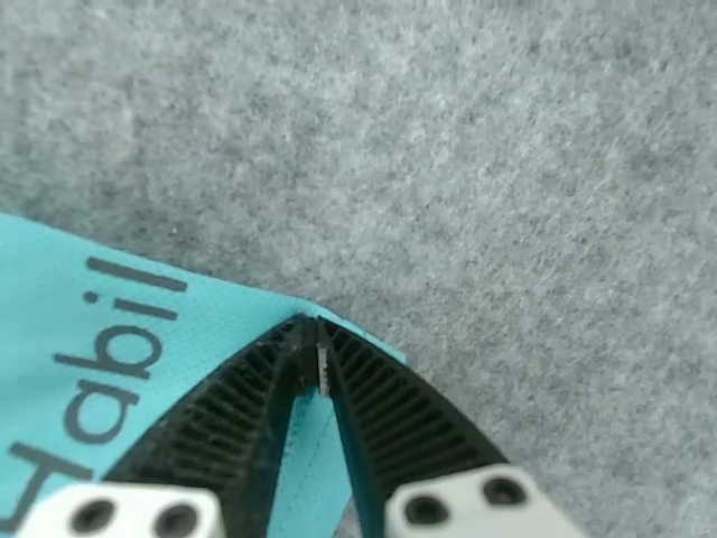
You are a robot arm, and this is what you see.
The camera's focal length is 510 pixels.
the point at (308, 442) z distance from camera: 12.9 cm.
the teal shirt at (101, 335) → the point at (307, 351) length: 4.6 cm.
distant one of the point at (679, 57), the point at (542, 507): The point at (679, 57).
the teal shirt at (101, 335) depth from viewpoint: 11.4 cm.
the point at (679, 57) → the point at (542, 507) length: 11.5 cm.
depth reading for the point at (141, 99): 10.8 cm.
